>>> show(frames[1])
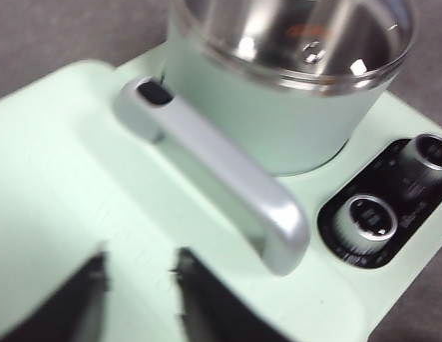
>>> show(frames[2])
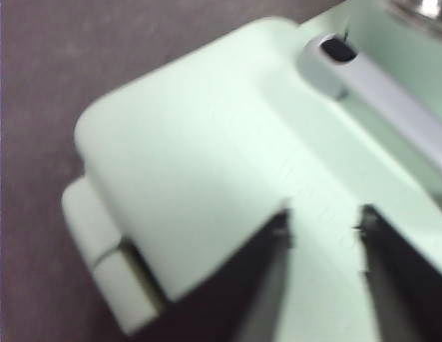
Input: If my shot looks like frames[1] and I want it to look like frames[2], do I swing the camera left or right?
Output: left
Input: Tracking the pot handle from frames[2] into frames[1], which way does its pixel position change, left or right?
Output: left
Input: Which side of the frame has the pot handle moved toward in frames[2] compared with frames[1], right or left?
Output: right
